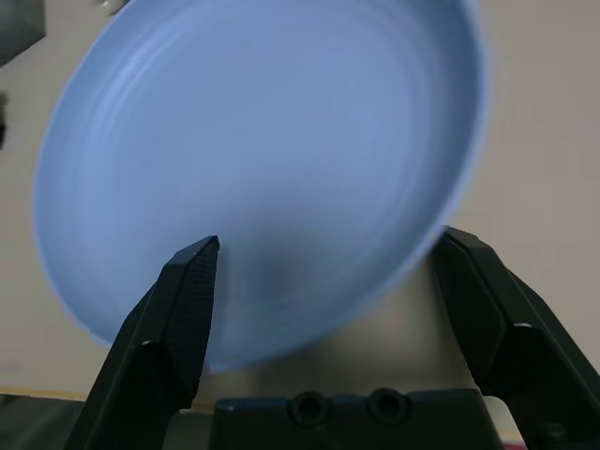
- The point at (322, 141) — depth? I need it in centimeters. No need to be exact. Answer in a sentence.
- The point at (322, 141) has a depth from the camera of 16 cm.
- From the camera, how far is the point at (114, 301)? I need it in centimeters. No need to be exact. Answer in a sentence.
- The point at (114, 301) sits 17 cm from the camera.
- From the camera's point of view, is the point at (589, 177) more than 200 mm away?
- no
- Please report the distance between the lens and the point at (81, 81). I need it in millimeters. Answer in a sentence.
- Along the camera's viewing axis, the point at (81, 81) is 206 mm out.
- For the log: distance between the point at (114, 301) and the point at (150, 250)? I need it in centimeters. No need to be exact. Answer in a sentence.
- Measured in 3D, the distance from the point at (114, 301) to the point at (150, 250) is 3 cm.
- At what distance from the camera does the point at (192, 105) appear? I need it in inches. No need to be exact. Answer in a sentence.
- From where the picture was taken, the point at (192, 105) is about 8 in away.
